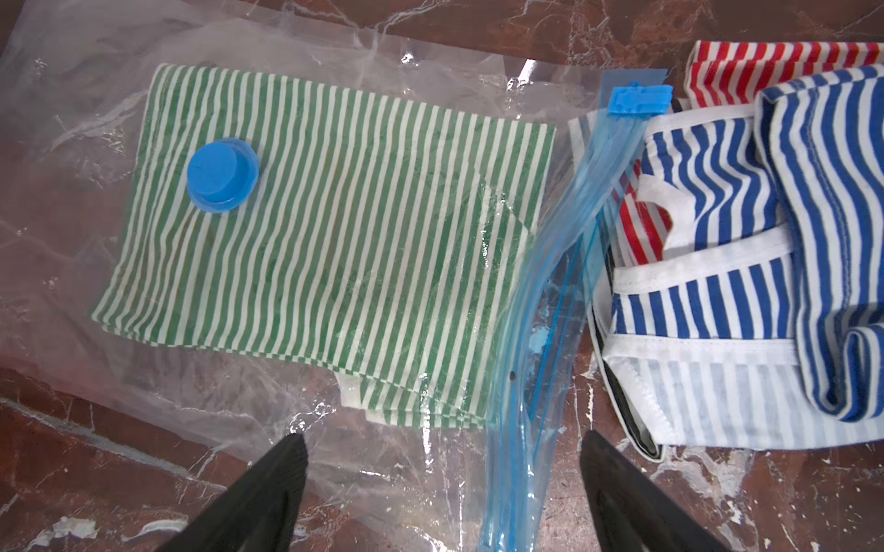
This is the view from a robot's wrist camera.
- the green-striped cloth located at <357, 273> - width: 0.19 m
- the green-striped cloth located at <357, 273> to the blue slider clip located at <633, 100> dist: 0.20 m
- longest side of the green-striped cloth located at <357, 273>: 0.29 m
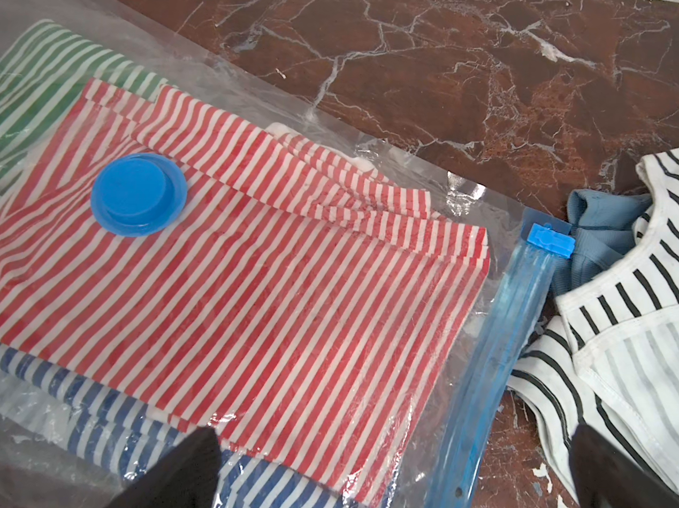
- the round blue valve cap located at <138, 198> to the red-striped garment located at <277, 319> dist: 0.11 m
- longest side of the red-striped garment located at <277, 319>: 0.30 m
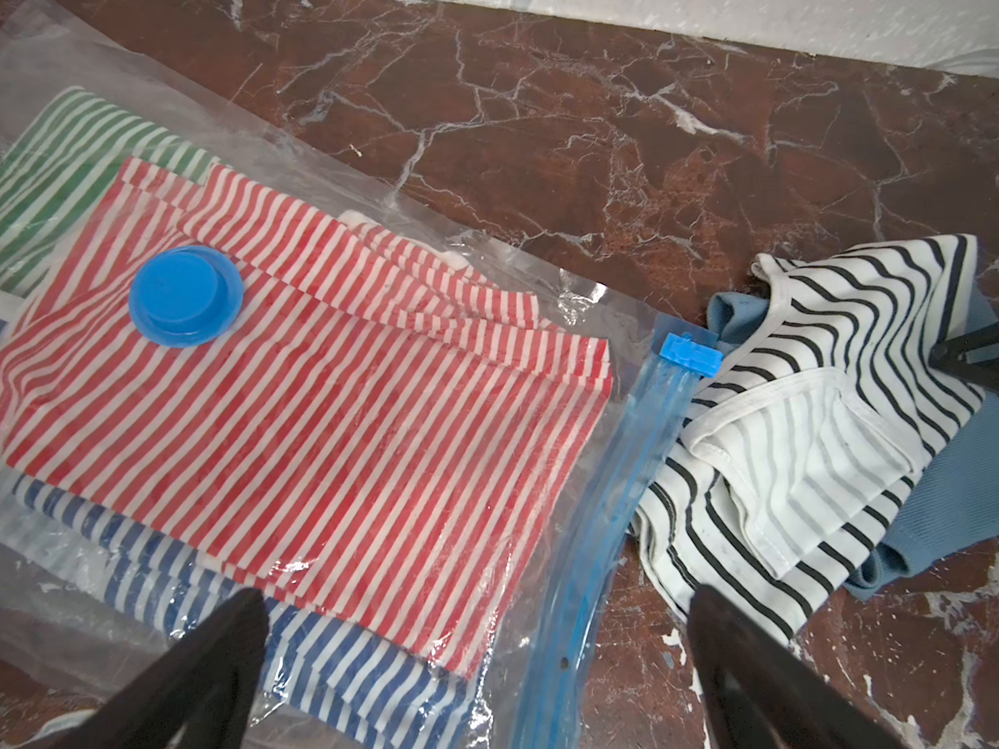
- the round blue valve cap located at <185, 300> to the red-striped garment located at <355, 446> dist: 0.11 m
